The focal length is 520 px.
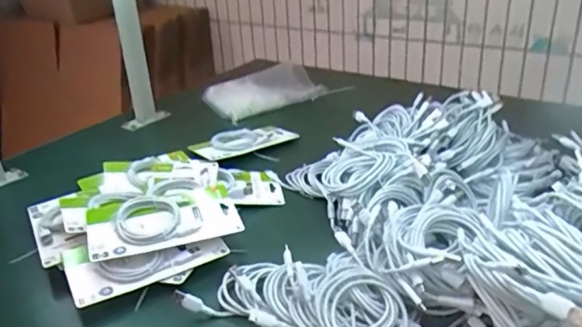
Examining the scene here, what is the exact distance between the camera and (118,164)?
82.6 cm

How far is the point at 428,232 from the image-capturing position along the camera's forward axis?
51.6 centimetres

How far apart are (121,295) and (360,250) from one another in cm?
27.6

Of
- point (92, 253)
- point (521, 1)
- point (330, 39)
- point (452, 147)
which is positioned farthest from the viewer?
point (330, 39)

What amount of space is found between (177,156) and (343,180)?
0.33 m

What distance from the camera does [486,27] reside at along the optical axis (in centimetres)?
133.0

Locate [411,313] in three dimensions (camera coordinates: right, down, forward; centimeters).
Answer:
(12.1, 15.2, 52.5)

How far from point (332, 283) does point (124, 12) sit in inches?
17.54

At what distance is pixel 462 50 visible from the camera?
1395mm

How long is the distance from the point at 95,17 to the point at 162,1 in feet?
0.66

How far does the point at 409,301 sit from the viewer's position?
1.678ft

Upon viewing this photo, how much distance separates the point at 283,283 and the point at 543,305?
0.874 ft

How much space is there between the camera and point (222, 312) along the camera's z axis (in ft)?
1.85

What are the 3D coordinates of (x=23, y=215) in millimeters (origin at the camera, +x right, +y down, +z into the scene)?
(-398, 77, 772)

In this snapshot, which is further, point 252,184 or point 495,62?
point 495,62

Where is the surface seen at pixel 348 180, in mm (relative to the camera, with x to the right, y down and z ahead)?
(71, 21, 645)

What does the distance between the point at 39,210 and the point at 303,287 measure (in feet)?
1.46

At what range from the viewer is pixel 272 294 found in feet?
1.84

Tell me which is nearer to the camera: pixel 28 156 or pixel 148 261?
pixel 148 261

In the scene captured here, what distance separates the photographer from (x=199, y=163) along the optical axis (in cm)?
79.7

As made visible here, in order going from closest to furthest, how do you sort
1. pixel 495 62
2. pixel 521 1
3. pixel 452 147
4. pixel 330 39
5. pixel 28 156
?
1. pixel 452 147
2. pixel 28 156
3. pixel 521 1
4. pixel 495 62
5. pixel 330 39

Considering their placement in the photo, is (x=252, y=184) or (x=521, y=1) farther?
(x=521, y=1)

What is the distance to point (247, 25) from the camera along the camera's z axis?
156.6 cm
